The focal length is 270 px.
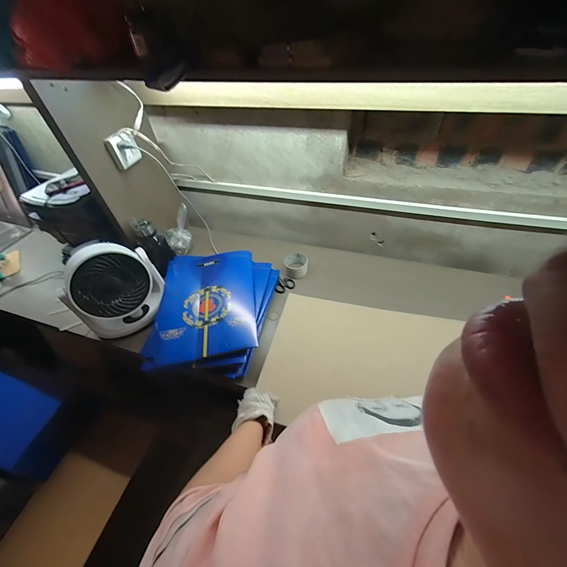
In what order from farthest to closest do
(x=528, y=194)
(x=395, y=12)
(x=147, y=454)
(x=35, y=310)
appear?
1. (x=147, y=454)
2. (x=35, y=310)
3. (x=528, y=194)
4. (x=395, y=12)

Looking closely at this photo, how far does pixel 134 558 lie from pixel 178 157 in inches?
64.84

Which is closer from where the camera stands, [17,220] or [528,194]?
[528,194]

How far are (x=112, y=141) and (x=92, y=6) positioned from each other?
31.1cm

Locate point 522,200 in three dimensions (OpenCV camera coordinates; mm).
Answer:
(766, -267, 861)

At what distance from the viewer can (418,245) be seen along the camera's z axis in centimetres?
108.7

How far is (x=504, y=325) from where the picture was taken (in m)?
0.068

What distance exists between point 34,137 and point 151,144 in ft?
2.936

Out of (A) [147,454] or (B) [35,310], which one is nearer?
(B) [35,310]

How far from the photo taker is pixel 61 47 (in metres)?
0.544

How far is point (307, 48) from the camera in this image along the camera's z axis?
42.8 centimetres

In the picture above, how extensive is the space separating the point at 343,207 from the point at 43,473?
58.87 inches

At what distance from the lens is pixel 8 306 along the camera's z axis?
3.416 feet

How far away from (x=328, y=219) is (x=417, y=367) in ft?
2.122

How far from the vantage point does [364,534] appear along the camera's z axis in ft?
0.458

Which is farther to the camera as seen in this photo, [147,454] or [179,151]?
[147,454]

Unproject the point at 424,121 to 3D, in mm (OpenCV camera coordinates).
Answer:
(455, -521, 863)

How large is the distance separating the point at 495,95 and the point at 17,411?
1.738 m

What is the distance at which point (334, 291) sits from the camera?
0.907 meters

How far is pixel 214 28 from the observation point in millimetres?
868

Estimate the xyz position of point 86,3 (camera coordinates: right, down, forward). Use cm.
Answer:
(-42.2, -59.9, 57.4)

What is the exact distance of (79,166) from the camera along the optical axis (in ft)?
2.563

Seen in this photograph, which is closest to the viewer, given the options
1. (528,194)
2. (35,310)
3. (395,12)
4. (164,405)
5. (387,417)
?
(387,417)
